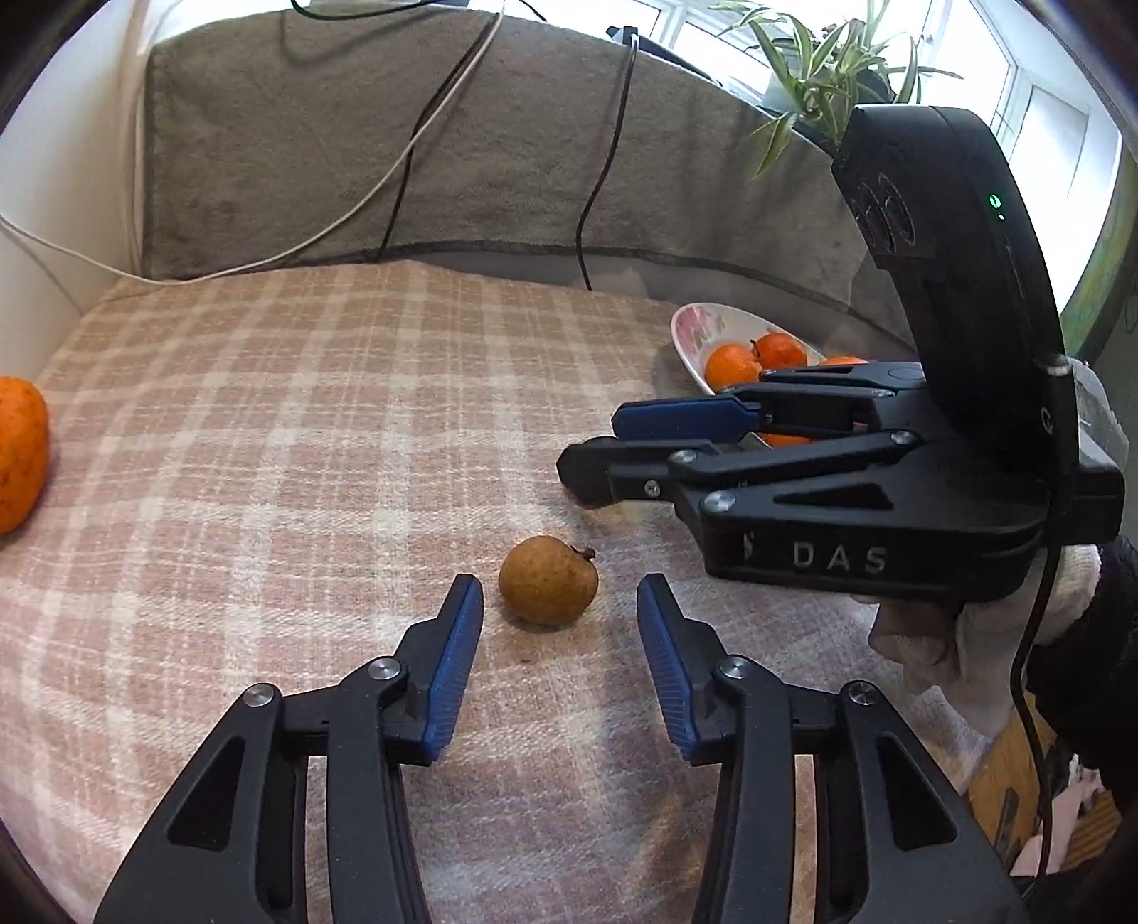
With the camera unmoved, the horizontal direction the cloth at pixel x=299, y=441 must move in to be centred is right.
from the camera's view, the cloth at pixel x=299, y=441 is, relative to the brown fruit at pixel x=547, y=579, on the left.
